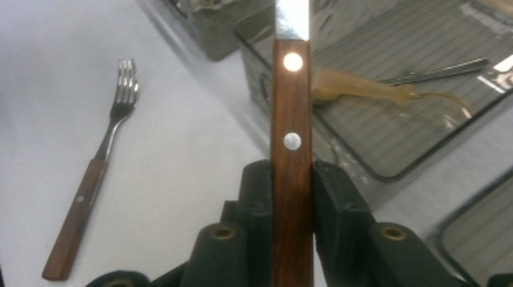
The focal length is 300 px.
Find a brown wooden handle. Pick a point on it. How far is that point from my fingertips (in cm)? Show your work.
Where the fingertips would meet: pixel (288, 182), depth ≈ 11.2 cm
Brown wooden handle: pixel (62, 257), depth ≈ 21.9 cm
Ahead = object depth - fingertip depth = 21.9 - 11.2 = 10.7 cm
Right of the fingertips ≈ -15.8 cm
Down from the fingertips ≈ 6.2 cm
Distance = √(ahead² + right² + down²) = √(10.7² + (-15.8)² + 6.2²) = 20.1 cm
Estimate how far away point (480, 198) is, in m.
0.22
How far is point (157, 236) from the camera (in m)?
0.23
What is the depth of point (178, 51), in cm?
31.4
